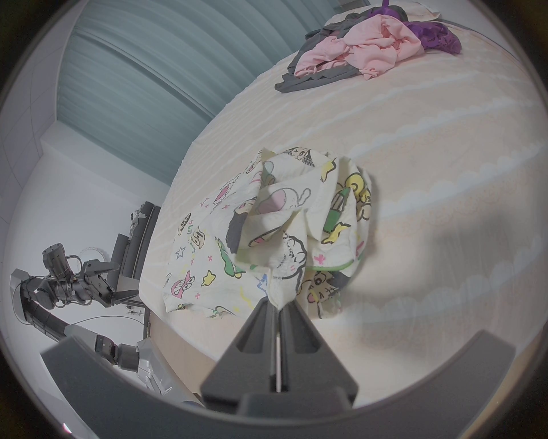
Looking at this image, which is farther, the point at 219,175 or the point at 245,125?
the point at 245,125

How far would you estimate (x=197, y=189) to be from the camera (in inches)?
17.43

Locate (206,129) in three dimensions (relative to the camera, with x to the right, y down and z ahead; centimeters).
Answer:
(-53.6, -72.6, 101.4)

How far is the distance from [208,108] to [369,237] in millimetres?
1822

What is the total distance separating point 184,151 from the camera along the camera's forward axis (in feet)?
5.561

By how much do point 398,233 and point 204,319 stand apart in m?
0.267

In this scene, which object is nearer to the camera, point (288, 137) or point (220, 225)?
point (220, 225)

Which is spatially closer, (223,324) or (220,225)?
(220,225)

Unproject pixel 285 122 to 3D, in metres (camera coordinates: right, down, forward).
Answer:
(0.024, -0.190, 0.256)

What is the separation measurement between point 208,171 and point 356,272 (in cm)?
47.0

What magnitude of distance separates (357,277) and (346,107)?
0.227 m

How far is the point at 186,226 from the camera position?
0.230 m

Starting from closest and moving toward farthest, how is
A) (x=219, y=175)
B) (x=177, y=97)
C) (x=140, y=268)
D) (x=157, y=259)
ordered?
(x=219, y=175), (x=157, y=259), (x=177, y=97), (x=140, y=268)

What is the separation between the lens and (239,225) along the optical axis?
10.2 cm

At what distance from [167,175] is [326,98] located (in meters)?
2.658

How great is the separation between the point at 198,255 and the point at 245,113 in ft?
1.768

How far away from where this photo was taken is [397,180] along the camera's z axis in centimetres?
10.4

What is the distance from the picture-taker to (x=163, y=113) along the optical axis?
46.62 inches

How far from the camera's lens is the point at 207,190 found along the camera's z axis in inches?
14.45

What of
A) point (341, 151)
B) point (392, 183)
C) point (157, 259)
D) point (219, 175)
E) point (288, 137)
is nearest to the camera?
point (392, 183)

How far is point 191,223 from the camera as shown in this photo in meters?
0.220

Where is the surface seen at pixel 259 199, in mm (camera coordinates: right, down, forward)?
(-12, -19, 134)

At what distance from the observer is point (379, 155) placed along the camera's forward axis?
0.397 ft
